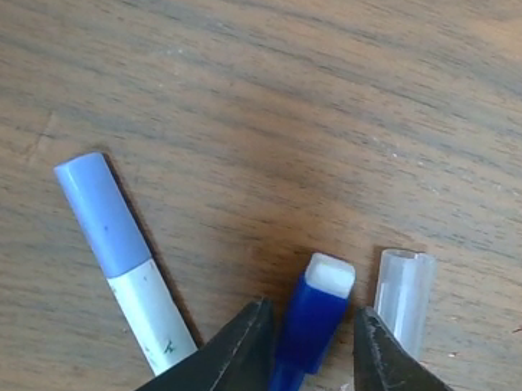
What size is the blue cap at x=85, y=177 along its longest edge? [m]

0.030 meters

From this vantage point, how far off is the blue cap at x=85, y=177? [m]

0.135 meters

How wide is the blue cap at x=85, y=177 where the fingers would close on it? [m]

0.012 meters

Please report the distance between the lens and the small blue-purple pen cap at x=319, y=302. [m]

0.144 meters

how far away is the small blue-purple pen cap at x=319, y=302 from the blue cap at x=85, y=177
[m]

0.065 meters

